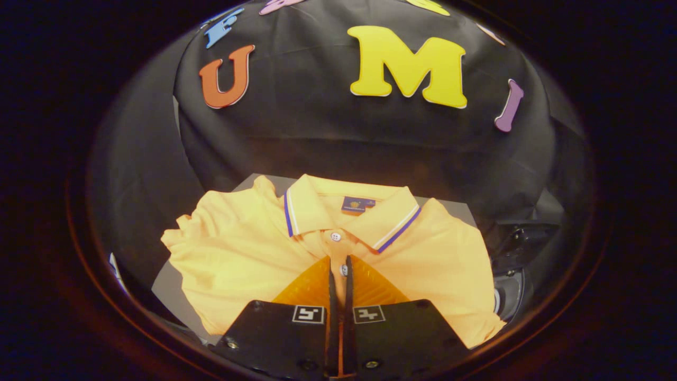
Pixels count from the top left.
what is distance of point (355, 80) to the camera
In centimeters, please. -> 37.8 cm or so.
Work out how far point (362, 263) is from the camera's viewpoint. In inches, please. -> 5.0 in.
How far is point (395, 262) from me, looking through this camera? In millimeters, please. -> About 139 mm.
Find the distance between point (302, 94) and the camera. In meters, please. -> Depth: 0.424 m.
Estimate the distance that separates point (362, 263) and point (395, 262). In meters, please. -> The distance is about 0.035 m.
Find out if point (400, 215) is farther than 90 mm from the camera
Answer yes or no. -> yes
